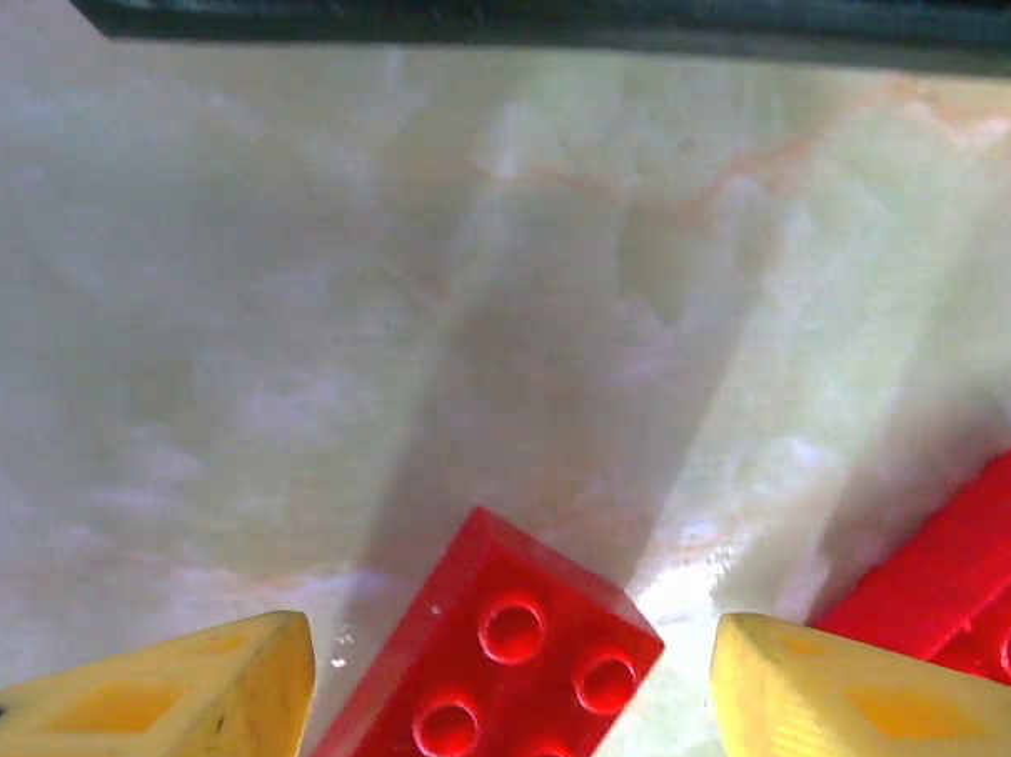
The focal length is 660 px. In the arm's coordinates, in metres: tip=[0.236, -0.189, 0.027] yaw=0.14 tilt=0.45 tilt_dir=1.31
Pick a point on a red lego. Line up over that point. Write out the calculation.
Red lego: pixel (487, 701)
Where the gripper would land: (511, 604)
Error right in the image ≈ -0.005 m
Error up in the image ≈ -0.012 m
Image right, in the arm's axes = (cos(yaw), sin(yaw)) = (cos(0.14), sin(0.14)) = (0.990, 0.140)
Image up, in the arm's axes = (-sin(yaw), cos(yaw)) = (-0.140, 0.990)
Move = error right * image right + error up * image up = -0.005 * (0.990, 0.140) + (-0.012) * (-0.140, 0.990) = (-0.003, -0.013) m
New position = tip + move = (0.236, -0.189) + (-0.003, -0.013) = (0.233, -0.202) m
Distance to move = sqrt((-0.003)^2 + (-0.013)^2) = 0.013 m
Lined up before moving (within 0.02 m)? 0.013 < 0.02, so yes
